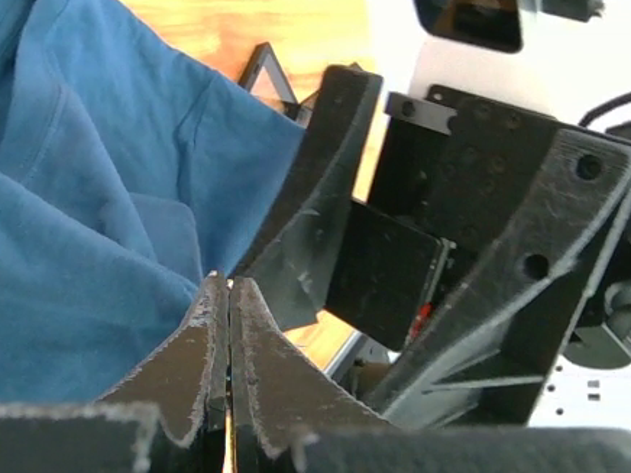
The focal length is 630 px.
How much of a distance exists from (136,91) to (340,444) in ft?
1.034

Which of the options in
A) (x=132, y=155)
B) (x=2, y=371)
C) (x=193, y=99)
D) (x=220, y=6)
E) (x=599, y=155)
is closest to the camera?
(x=599, y=155)

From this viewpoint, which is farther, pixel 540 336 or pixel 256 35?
pixel 256 35

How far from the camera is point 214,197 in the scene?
34.7cm

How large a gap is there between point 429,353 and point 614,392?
1.338 ft

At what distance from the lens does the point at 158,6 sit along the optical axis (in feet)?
1.242

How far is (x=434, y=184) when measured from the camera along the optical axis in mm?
231

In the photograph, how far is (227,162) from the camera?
1.152ft

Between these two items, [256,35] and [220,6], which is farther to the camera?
[256,35]

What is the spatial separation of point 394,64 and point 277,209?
0.632 metres

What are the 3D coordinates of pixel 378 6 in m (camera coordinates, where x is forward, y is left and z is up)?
(0.770, -0.074, 0.282)

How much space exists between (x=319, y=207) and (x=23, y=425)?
190 mm

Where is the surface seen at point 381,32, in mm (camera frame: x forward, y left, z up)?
(778, -78, 252)

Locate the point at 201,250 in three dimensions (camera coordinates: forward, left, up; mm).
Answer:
(338, 63, -8)

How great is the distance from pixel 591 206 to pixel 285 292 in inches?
3.96

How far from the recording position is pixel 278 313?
0.744 ft

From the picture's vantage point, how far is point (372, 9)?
2.477 feet

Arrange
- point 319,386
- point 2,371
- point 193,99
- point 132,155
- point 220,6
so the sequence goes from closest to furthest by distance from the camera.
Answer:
point 319,386 → point 2,371 → point 132,155 → point 193,99 → point 220,6

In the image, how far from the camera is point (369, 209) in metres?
0.239

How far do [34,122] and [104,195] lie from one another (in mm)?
44

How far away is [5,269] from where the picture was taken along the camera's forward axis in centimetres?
19.9

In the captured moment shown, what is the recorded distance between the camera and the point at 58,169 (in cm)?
25.5
